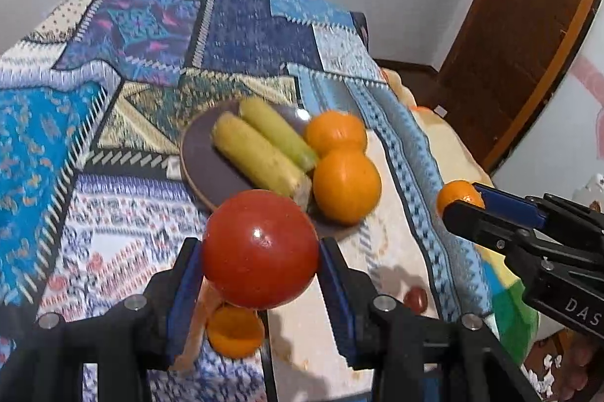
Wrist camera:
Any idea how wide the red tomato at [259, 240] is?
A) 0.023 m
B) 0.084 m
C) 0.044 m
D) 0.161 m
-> C
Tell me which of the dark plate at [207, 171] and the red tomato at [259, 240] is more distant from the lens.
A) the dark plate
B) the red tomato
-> A
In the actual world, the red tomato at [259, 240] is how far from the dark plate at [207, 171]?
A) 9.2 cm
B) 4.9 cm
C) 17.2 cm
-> C
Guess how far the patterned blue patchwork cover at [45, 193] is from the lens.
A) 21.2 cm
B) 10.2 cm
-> A
